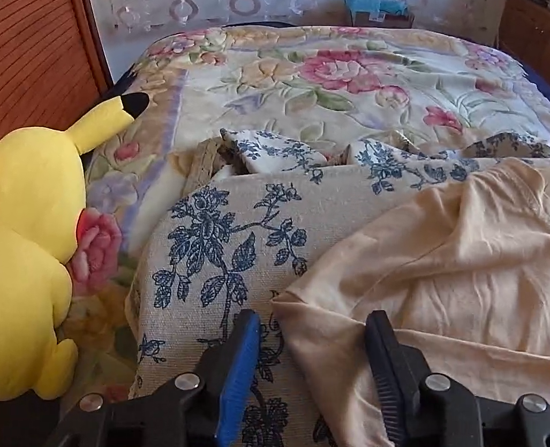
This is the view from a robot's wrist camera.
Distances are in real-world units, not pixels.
The distance from point (170, 83) to point (324, 103) is 37.7 cm.
In this image, the depth of point (74, 133) is roughly 40.3 cm.
The depth of point (324, 103) is 70.2 cm.
Of point (141, 38) and point (158, 310), the more distant from the viewpoint is point (141, 38).
The 3D distance between point (158, 310) and point (411, 355) comes to 10.1 cm.
Along the camera's viewing axis, point (352, 280) is 13.0 cm out.
